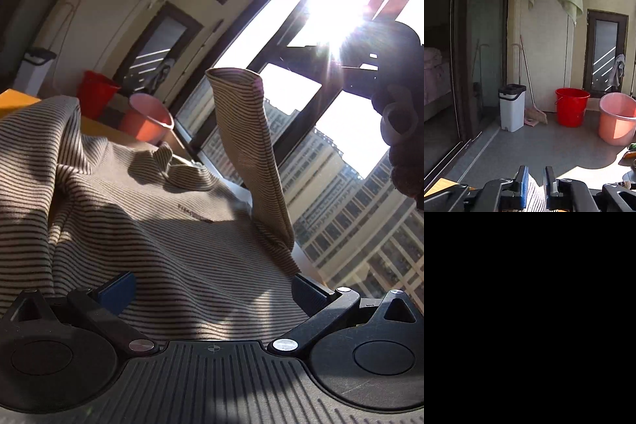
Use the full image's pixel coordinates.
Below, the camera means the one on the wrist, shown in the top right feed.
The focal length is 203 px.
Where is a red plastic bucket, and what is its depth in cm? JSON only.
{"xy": [572, 107], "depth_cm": 187.2}
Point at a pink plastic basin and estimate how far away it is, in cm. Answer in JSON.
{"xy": [620, 118], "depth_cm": 152.3}
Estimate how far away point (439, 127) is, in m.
1.802
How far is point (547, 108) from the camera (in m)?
2.215
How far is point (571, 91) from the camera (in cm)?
207.4
